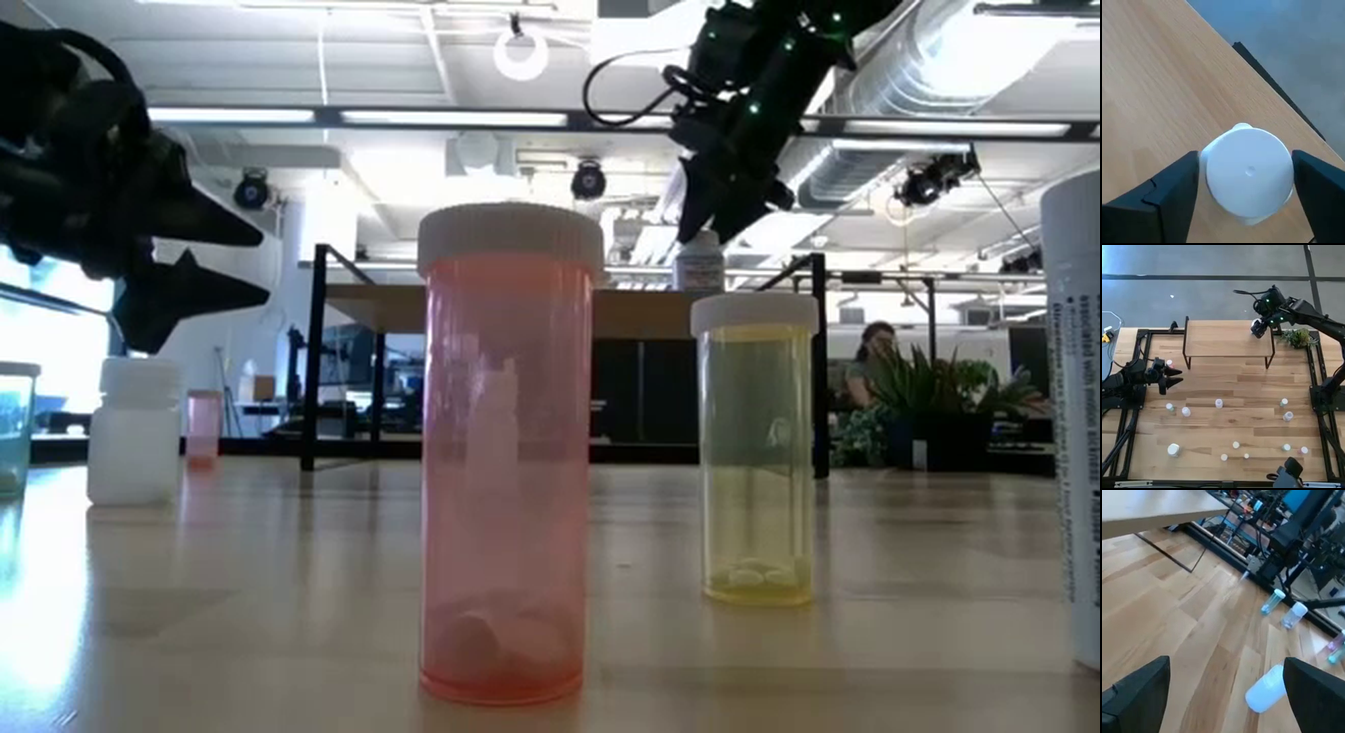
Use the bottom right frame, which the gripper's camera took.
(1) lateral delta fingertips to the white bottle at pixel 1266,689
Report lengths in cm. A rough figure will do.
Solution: Right: 6 centimeters.
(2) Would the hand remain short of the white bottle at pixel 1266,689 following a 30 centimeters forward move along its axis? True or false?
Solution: False.
